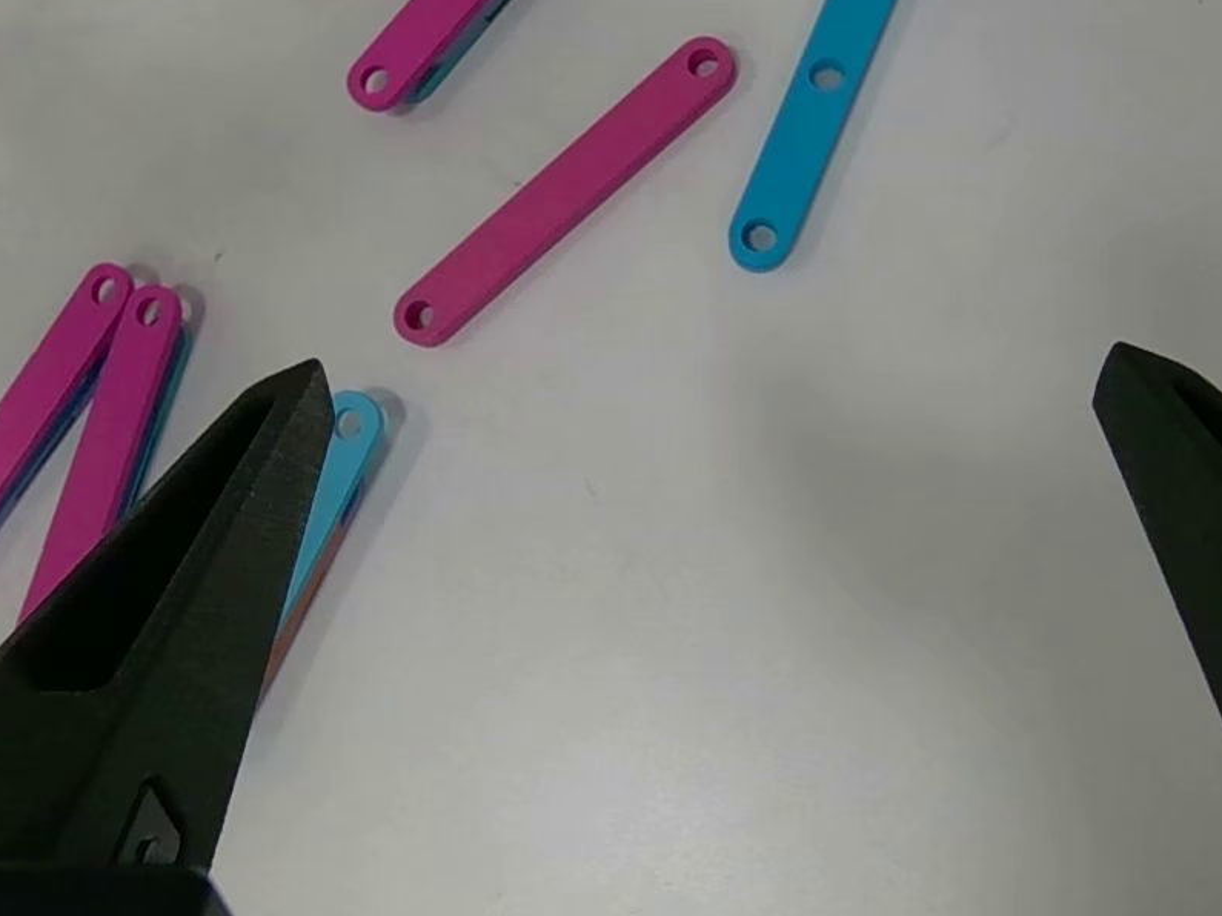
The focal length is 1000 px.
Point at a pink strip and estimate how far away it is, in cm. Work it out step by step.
Location: (687, 85)
Edges: (403, 335), (728, 48)
Size in the image = √((728 − 403)² + (335 − 48)²) = 434 px
Real size ≈ 12.8 cm
Depth = focal length × real size / size in the image = 1000 × 12.8 / 434 = 29.5 cm
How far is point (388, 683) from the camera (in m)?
0.289
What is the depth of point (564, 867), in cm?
26.8
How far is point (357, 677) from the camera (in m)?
0.291
